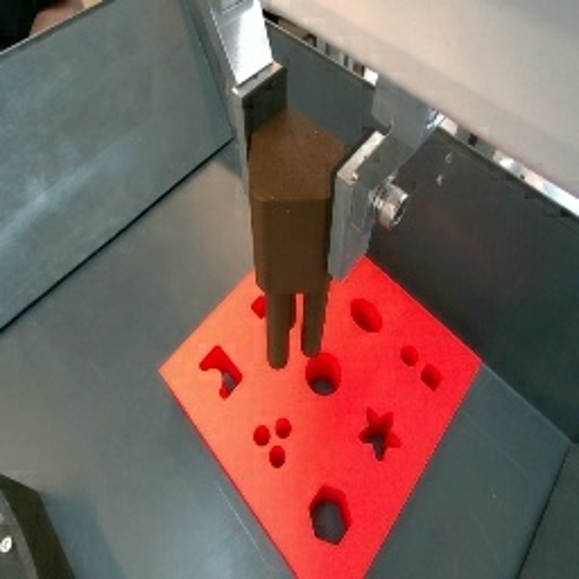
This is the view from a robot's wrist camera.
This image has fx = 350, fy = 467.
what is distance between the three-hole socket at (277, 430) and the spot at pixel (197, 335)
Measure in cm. 11.1 cm.
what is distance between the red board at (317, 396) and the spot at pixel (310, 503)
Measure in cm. 7.1 cm.
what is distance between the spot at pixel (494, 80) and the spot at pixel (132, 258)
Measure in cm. 48.2 cm.
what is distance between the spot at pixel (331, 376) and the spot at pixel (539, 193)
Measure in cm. 23.0 cm.
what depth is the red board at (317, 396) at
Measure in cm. 33.7 cm.
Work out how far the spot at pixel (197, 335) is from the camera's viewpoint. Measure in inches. 14.6 in.
